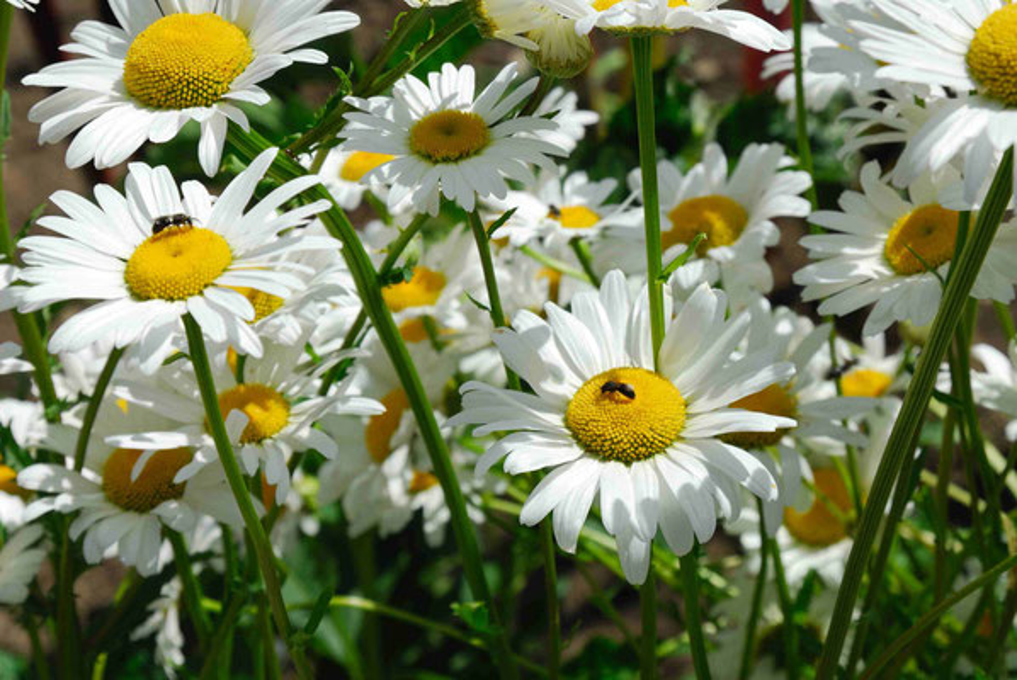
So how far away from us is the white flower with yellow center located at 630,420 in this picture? The depth of the white flower with yellow center located at 630,420 is 34.5 cm.
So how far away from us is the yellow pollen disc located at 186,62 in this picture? The depth of the yellow pollen disc located at 186,62 is 34.9 cm.
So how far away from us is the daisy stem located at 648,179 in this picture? The depth of the daisy stem located at 648,179 is 34.2 cm.
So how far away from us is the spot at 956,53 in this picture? The depth of the spot at 956,53 is 31.7 cm.
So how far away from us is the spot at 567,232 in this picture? The depth of the spot at 567,232 is 44.8 cm.
